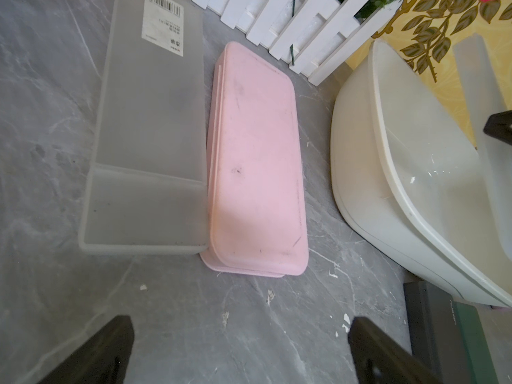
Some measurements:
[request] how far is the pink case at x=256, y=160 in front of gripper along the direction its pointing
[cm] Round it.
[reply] approx. 12 cm
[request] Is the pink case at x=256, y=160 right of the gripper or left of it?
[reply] right
